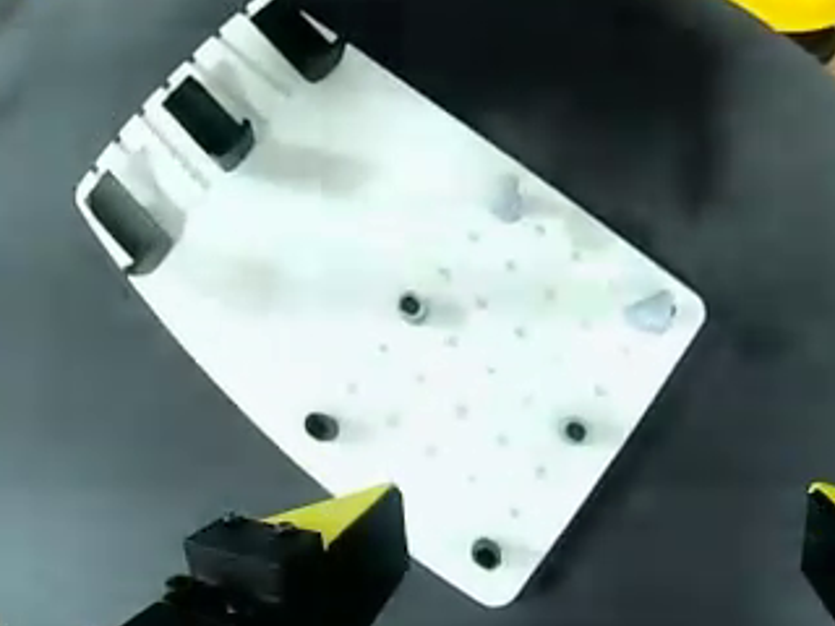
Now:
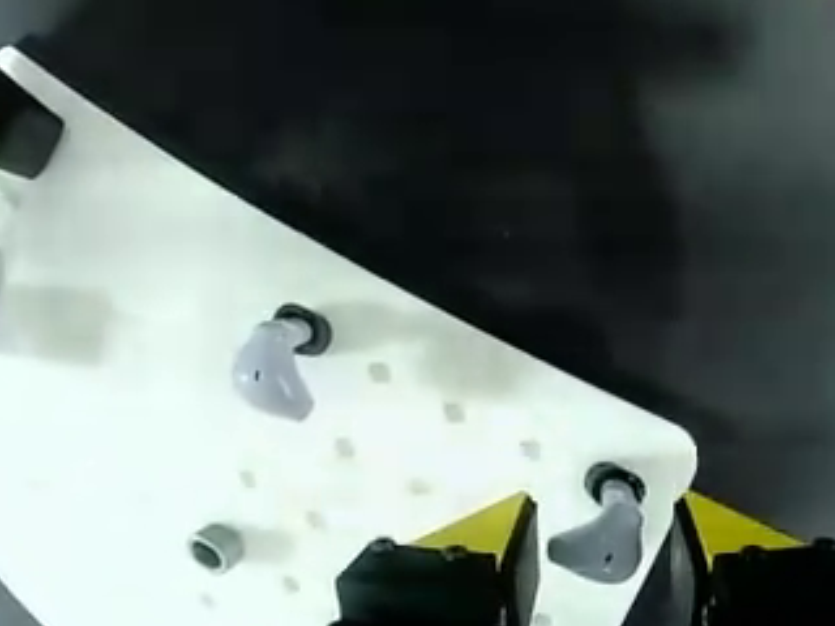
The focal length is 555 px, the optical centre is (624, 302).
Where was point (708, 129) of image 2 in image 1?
[734, 150]
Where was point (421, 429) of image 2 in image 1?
[557, 262]
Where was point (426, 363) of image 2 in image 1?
[565, 229]
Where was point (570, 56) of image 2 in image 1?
[661, 97]
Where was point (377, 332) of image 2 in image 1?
[541, 211]
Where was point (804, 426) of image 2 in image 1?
[772, 324]
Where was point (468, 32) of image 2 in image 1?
[606, 73]
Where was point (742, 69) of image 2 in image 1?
[759, 120]
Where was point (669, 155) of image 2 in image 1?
[709, 159]
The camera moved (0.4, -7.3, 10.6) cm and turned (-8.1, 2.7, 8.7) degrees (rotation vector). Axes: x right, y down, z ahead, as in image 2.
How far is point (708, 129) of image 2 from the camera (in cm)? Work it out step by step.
In image 1: (734, 150)
Lens distortion: too large to triangulate
Depth: about 15.9 cm
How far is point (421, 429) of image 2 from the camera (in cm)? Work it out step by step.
In image 1: (557, 262)
Lens distortion: too large to triangulate
Depth: about 11.9 cm
